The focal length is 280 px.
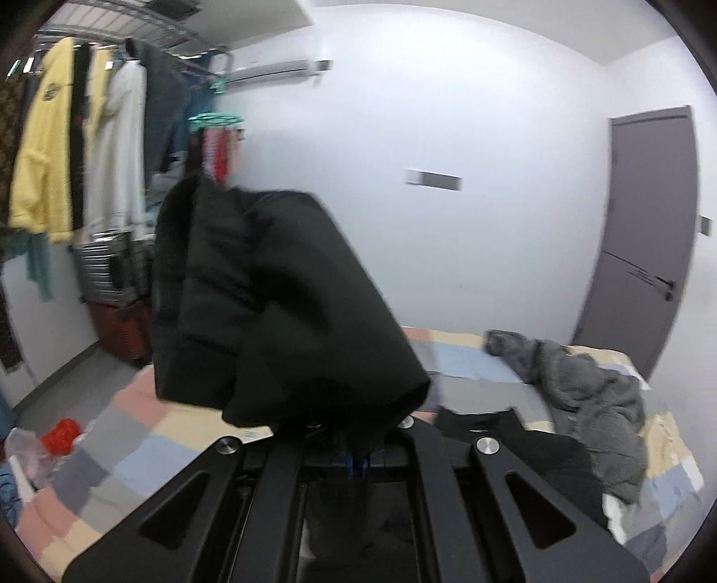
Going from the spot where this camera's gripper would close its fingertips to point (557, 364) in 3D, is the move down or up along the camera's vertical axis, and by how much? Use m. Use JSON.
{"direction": "down", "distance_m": 0.149}

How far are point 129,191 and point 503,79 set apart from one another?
209.3 cm

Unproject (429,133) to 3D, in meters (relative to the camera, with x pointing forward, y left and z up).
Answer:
(1.417, -0.441, 0.976)

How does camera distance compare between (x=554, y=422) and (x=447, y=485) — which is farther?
(x=554, y=422)

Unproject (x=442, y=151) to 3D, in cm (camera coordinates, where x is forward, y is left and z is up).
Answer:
(144.4, -52.5, 86.8)

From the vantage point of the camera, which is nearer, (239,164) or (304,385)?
(304,385)

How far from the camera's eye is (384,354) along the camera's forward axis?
0.237 ft

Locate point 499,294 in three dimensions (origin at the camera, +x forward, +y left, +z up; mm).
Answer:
(1700, -980, 8)

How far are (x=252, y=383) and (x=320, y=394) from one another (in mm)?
21

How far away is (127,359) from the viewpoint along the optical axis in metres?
1.200

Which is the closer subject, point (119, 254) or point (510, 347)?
point (510, 347)

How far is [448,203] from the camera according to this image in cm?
155.4

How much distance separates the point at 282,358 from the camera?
0.238ft

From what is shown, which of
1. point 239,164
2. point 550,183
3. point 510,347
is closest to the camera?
point 510,347

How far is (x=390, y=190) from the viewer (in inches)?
62.29

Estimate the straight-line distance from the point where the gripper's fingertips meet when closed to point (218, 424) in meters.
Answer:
0.499

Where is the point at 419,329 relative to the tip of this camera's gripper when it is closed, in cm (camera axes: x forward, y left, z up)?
(78.1, -21.6, -7.8)

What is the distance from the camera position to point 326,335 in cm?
7.3

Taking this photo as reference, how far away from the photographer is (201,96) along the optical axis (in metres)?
1.153

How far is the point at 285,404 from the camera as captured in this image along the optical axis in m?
0.071

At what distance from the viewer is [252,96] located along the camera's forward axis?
4.743 ft

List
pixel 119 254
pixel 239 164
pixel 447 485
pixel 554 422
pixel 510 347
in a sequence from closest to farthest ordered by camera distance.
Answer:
pixel 447 485 → pixel 554 422 → pixel 510 347 → pixel 119 254 → pixel 239 164

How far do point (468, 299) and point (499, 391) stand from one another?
1201mm

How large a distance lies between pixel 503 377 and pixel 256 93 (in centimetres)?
210.6

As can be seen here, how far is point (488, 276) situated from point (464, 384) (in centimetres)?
122.4

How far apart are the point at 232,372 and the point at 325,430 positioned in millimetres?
34

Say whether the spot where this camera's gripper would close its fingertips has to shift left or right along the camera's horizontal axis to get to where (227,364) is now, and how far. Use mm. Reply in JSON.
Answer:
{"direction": "left", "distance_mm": 39}
